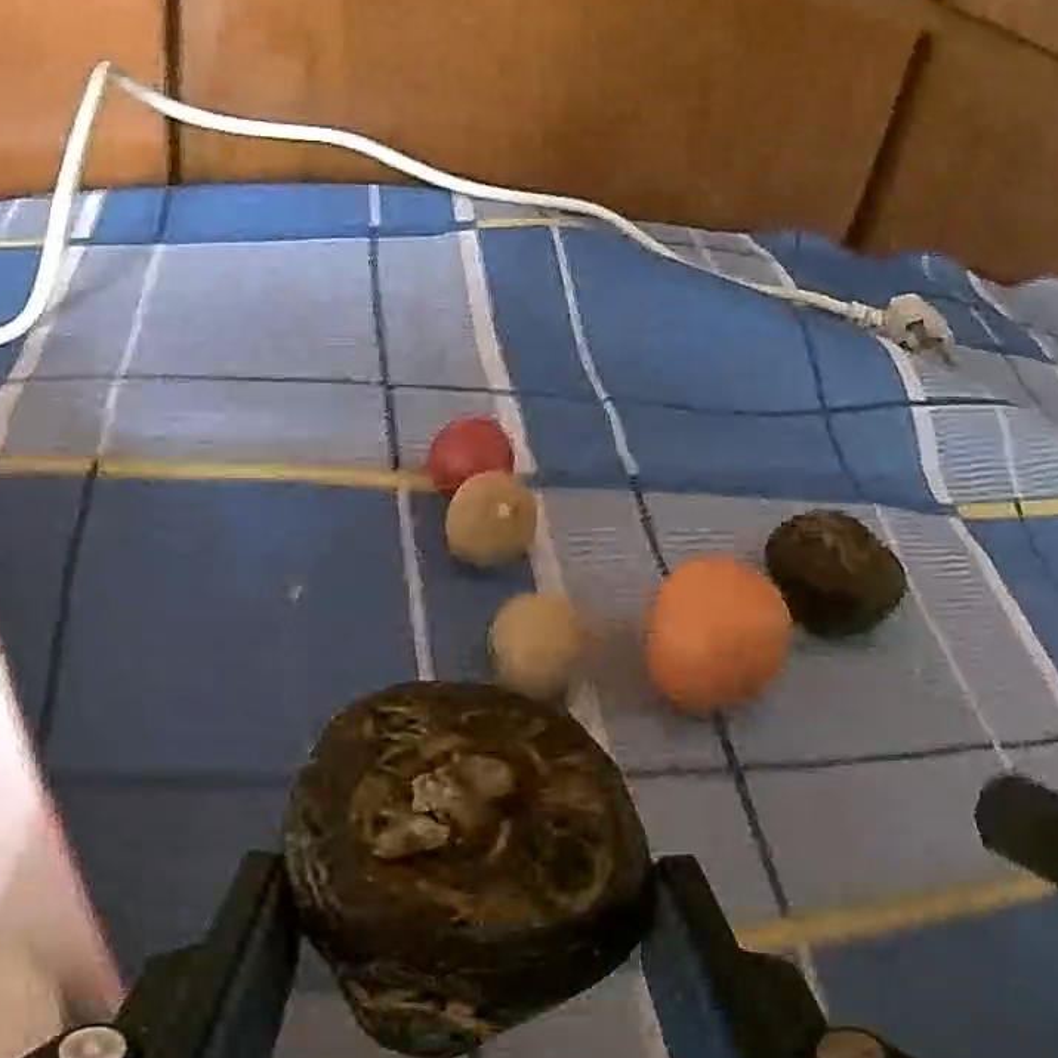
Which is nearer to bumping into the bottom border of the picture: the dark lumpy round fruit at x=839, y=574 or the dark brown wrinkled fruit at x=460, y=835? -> the dark brown wrinkled fruit
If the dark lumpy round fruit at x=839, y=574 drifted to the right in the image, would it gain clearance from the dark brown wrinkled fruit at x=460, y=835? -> yes
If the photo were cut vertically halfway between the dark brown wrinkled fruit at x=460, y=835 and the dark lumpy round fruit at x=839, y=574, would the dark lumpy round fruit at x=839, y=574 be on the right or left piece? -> right
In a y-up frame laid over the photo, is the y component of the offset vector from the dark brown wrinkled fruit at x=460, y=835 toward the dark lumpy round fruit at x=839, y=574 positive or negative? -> positive
